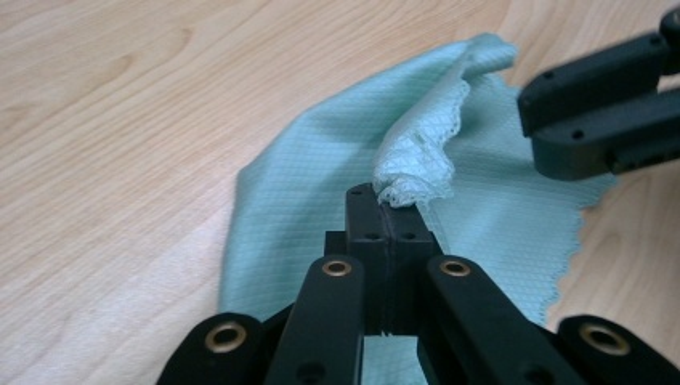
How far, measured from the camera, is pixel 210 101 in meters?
0.16

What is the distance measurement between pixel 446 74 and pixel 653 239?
5.12 inches

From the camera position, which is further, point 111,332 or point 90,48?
point 90,48

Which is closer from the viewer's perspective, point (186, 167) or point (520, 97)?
point (520, 97)

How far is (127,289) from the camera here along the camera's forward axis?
4.73 inches

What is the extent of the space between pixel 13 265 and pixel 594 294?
22.2 cm

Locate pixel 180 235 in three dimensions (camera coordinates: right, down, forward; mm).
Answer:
(-61, 16, 132)

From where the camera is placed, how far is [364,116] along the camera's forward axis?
0.15m

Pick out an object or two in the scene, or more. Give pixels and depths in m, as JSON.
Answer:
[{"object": "cloth", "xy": [321, 175], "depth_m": 0.138}]

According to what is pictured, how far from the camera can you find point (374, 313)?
0.08 metres

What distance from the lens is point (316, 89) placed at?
17.8 centimetres

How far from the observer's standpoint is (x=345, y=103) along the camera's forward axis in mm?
142

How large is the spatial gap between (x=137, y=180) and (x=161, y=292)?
0.158ft

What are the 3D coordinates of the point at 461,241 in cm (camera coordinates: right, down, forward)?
(4.8, 1.9, 13.8)

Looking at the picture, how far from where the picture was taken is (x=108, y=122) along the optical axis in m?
0.15

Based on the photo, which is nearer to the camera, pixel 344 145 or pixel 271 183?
pixel 271 183

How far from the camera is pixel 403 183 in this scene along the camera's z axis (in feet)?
0.32

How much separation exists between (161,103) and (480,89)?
15.7 centimetres
